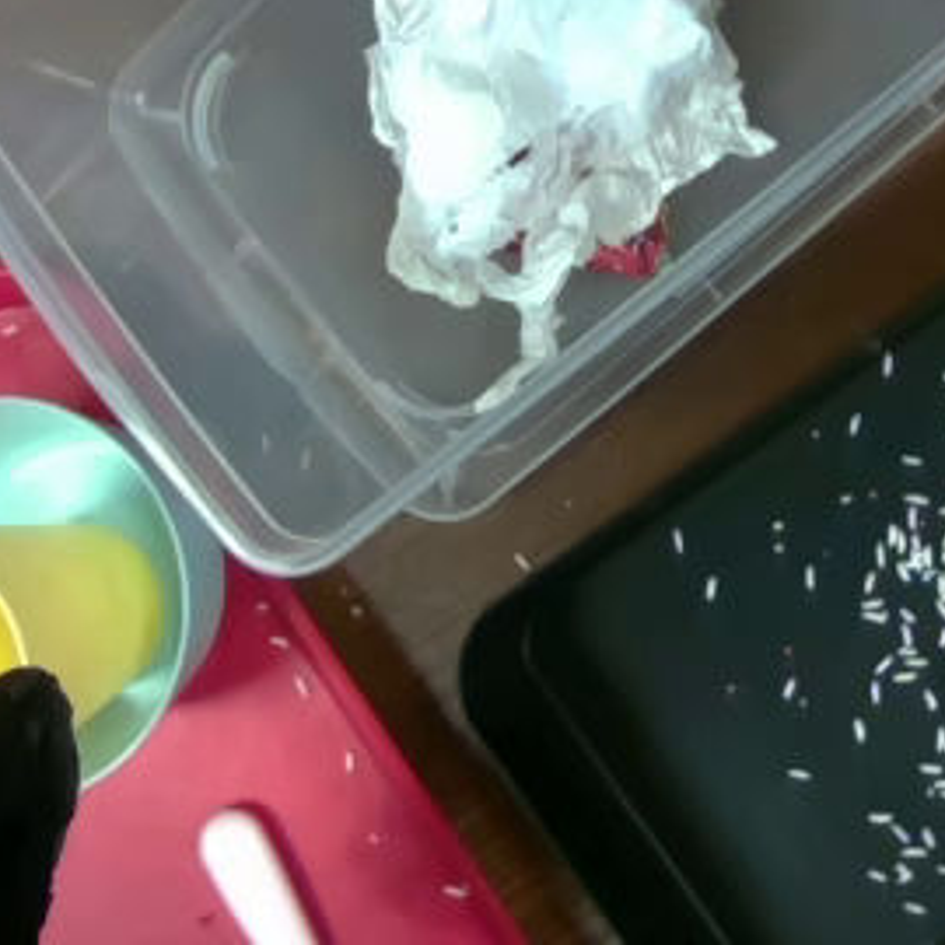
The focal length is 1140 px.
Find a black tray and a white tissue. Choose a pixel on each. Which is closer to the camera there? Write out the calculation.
Black tray: pixel (638, 722), depth ≈ 35.0 cm
White tissue: pixel (551, 57), depth ≈ 31.2 cm
Compare the depths: 31.2 < 35.0
Closer: white tissue
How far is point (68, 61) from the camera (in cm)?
34.2
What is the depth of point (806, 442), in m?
0.34
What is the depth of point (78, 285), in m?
0.28
